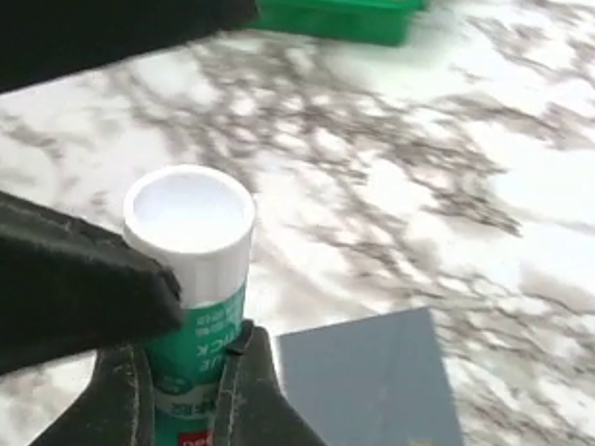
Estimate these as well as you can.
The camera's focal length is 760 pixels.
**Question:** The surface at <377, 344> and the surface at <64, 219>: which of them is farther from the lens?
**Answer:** surface at <377, 344>

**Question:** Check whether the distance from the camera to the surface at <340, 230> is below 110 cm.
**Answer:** yes

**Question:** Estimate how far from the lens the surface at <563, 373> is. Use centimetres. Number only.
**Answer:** 50.6

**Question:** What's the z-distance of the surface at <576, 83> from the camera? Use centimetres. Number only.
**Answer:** 62.3

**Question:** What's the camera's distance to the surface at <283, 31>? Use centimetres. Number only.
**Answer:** 70.6

